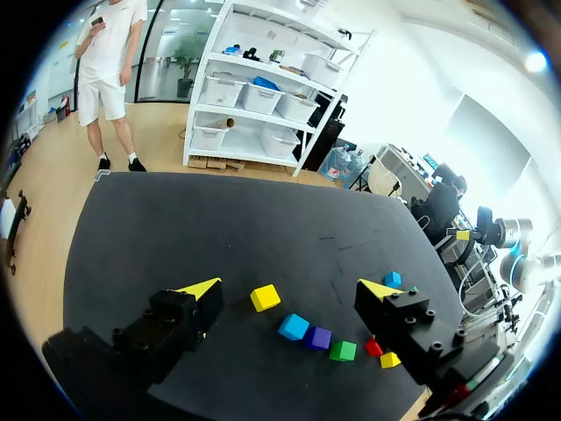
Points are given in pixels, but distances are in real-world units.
The distance from the point at (250, 166) to the point at (368, 189) is 1284 millimeters.
The depth of the point at (188, 82) is 2115 millimeters.
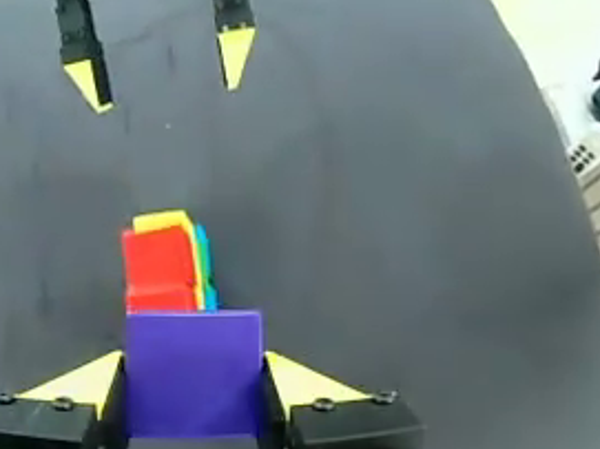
The distance from the point at (328, 266) to the point at (470, 211) is 125 millimeters.
The depth of the point at (67, 27) is 260 millimeters.
